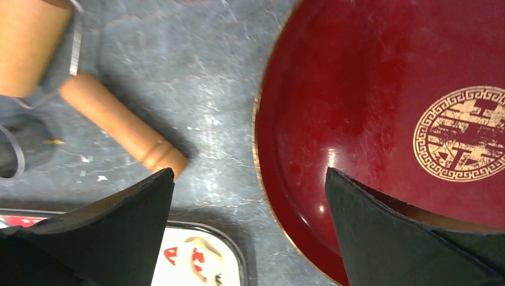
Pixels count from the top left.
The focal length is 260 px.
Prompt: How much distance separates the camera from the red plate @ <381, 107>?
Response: 7.4 inches.

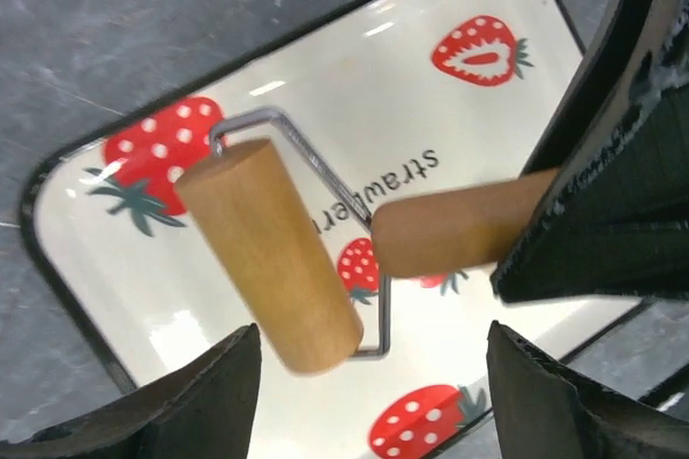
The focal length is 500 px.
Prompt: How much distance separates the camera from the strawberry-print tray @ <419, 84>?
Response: 12.6 inches.

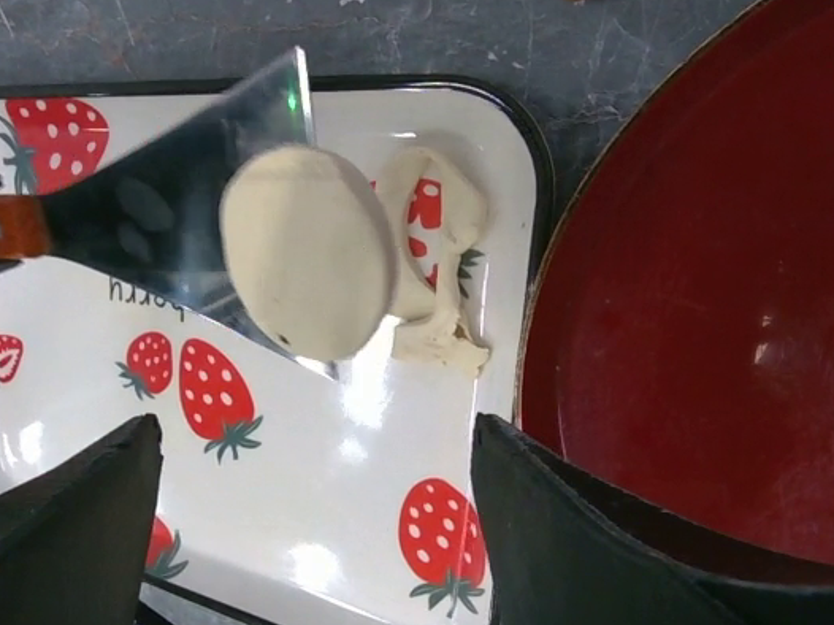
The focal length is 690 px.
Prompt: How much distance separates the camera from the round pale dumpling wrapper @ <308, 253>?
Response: 6.6 inches.

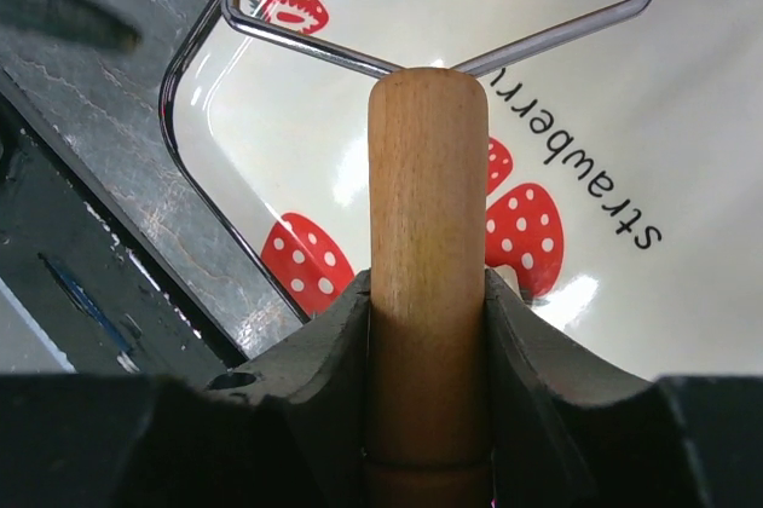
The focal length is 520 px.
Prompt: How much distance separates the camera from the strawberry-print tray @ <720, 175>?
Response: 8.2 inches.

